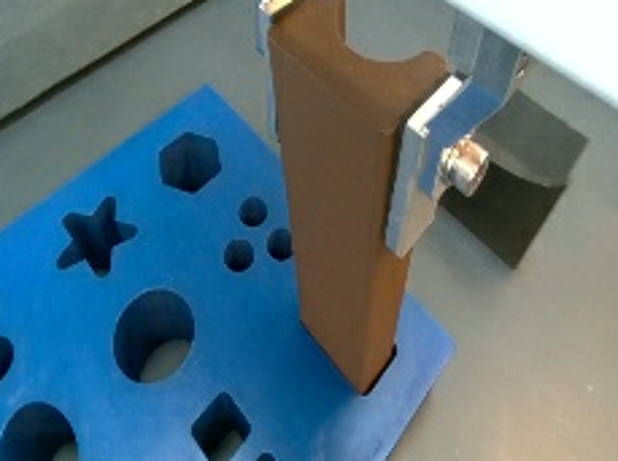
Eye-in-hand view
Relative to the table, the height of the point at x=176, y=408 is 49 mm.
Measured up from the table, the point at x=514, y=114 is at 22 mm.
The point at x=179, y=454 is 50 mm above the table.
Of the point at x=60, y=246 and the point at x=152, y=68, the point at x=152, y=68 is lower.
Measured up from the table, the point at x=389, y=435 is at 50 mm.
